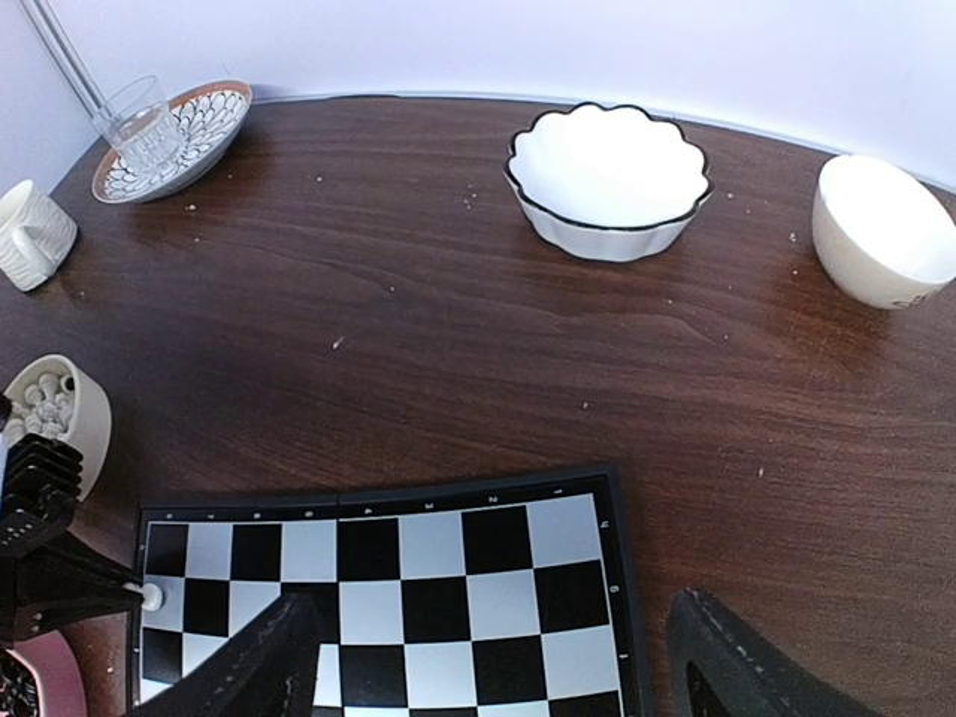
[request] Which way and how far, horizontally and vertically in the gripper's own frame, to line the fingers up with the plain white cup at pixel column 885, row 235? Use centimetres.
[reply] Right by 29.5 cm, up by 5.3 cm
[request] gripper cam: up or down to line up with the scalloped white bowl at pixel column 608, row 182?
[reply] Up
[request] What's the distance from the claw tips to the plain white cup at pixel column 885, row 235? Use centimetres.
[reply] 38.3 cm
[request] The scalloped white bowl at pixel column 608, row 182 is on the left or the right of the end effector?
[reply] Right
